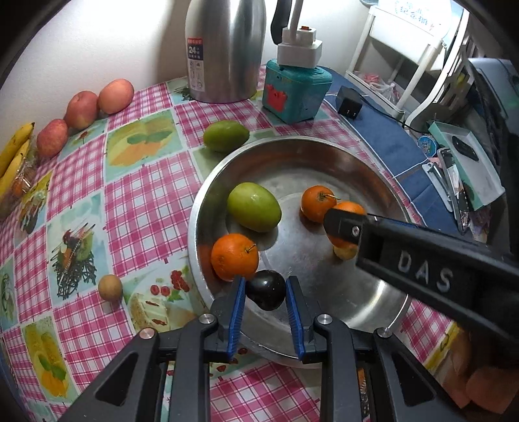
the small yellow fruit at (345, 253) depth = 7.1 inches
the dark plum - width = 0.9 inches
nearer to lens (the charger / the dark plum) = the dark plum
